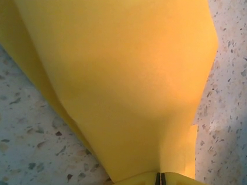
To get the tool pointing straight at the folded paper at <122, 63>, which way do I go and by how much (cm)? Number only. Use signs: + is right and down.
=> [-1.3, -4.9]
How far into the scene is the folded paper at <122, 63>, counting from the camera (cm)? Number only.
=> 7.4
